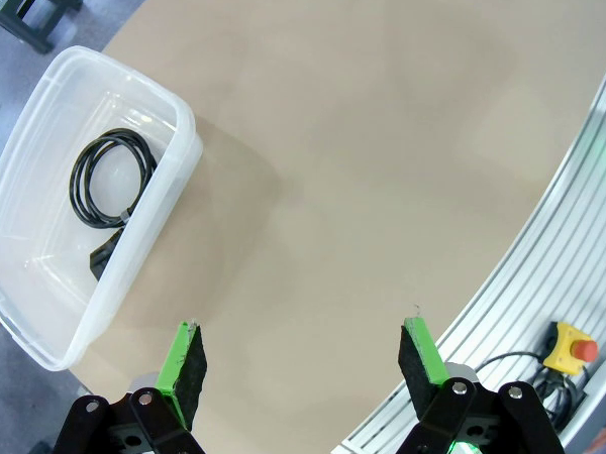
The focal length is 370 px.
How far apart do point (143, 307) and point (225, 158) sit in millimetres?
215

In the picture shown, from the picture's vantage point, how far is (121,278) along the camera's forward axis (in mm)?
359

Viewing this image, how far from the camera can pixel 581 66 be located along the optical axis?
39.4 cm

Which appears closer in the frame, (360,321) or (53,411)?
(360,321)

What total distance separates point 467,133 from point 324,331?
0.295 metres

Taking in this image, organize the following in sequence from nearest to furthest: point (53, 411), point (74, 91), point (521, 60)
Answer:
point (74, 91), point (521, 60), point (53, 411)

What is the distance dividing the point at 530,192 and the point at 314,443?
1.405 ft

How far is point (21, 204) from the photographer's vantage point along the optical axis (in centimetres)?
37.7

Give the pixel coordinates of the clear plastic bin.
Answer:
(141, 252)

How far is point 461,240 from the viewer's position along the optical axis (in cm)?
40.9

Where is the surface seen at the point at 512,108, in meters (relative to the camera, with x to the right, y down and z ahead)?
(0.271, -0.155, 0.403)

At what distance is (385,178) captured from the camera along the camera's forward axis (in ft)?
1.356

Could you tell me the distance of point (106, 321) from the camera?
399 mm

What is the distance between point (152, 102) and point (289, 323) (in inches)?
11.71

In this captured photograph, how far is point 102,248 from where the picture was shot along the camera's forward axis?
1.279ft

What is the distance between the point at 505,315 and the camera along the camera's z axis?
0.550m

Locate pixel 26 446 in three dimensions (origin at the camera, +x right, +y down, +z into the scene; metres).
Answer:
(-1.585, 1.244, 1.369)
